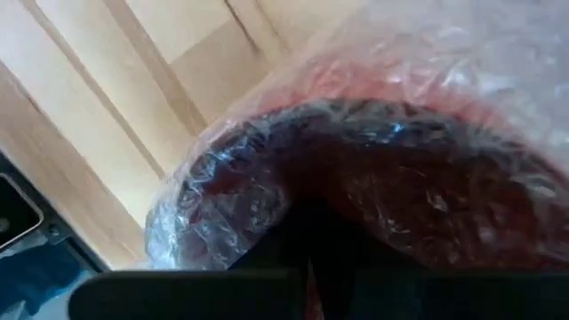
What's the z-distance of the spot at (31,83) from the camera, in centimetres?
15.9 centimeters
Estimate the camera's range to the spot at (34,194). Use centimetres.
18.9 centimeters
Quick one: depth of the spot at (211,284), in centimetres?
3.4 centimeters
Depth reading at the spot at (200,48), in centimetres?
14.4 centimeters
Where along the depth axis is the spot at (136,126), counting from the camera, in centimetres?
16.3 centimeters
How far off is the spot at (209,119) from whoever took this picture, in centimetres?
15.7 centimeters
